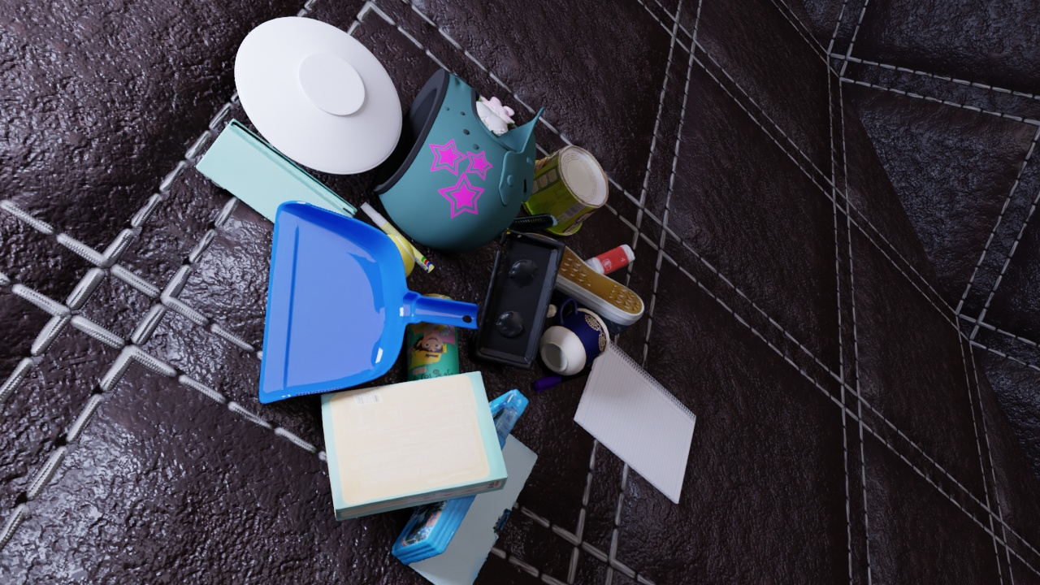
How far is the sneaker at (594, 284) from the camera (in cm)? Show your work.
Edges: (559, 261), (641, 317)
True span parallel to the image plane ≈ 15.9 cm
Span in the image = √((641 − 559)² + (317 − 261)²) = 99 px
Focal length ≈ 750 px
Distance from the camera = focal length × true span ÷ span in the image = 750 × 15.9 ÷ 99 = 120.5 cm
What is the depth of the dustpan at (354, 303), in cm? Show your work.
Edges: (266, 307), (478, 307)
True span parallel to the image plane ≈ 26.2 cm
Span in the image = 478 − 266 = 212 px
Distance from the camera = focal length × true span ÷ span in the image = 750 × 26.2 ÷ 212 = 92.7 cm
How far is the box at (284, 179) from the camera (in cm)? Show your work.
Edges: (225, 125), (352, 216)
True span parallel to the image plane ≈ 20.0 cm
Span in the image = √((352 − 225)² + (216 − 125)²) = 156 px
Distance from the camera = focal length × true span ÷ span in the image = 750 × 20.0 ÷ 156 = 96.2 cm
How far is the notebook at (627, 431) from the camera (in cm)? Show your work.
Edges: (610, 343), (678, 503)
True span parallel to the image plane ≈ 29.0 cm
Span in the image = √((678 − 610)² + (503 − 343)²) = 174 px
Distance from the camera = focal length × true span ÷ span in the image = 750 × 29.0 ÷ 174 = 125.0 cm
